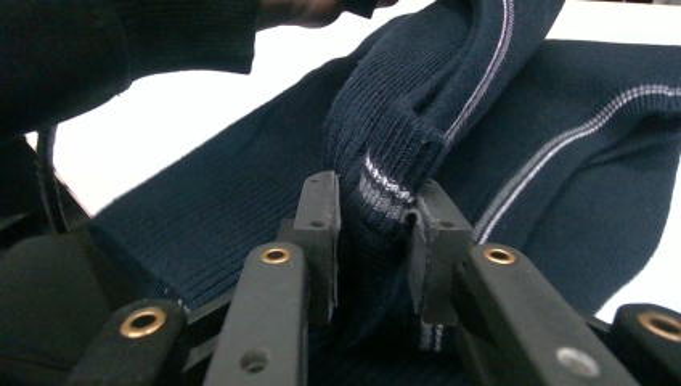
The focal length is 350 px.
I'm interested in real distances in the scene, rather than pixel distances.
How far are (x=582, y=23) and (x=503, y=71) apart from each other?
0.34 metres

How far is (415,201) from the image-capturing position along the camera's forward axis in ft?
0.32

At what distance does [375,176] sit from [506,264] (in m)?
0.04

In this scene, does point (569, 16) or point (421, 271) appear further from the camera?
point (569, 16)

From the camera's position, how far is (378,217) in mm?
100

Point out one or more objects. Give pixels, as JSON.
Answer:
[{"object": "garment", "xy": [562, 151]}]

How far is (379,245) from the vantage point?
10.0 centimetres

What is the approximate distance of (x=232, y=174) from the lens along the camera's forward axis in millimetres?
186

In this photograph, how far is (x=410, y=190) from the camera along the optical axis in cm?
9.9

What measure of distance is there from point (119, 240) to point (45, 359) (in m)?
0.11

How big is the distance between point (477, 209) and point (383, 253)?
6.6 centimetres

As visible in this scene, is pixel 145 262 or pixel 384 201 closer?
pixel 384 201

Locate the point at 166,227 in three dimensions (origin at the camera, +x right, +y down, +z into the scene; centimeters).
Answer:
(-7.9, 1.5, 16.0)

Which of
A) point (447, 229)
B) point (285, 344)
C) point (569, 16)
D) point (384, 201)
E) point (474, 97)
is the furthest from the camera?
point (569, 16)

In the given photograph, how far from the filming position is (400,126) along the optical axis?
0.10 m

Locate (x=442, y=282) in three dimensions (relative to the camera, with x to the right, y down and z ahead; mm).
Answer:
(24, 21, 82)

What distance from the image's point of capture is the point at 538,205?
14.9 cm

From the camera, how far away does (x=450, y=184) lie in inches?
6.11
